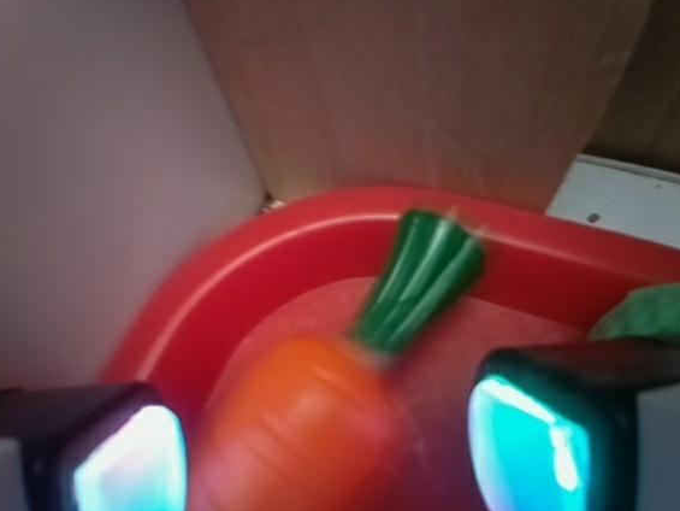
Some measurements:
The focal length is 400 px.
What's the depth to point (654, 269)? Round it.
Close to 3 inches.
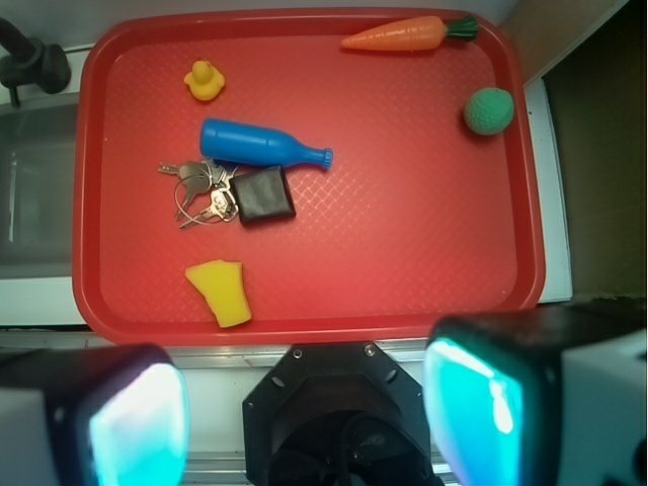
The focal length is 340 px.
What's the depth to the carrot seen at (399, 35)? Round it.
Close to 12 inches.
